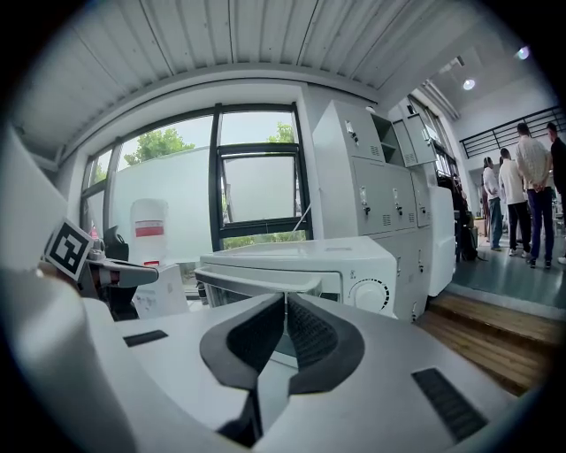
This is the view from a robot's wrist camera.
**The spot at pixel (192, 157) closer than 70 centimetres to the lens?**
no

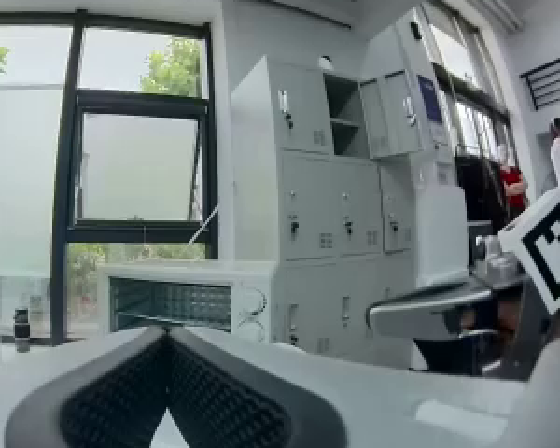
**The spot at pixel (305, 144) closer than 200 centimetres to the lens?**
yes

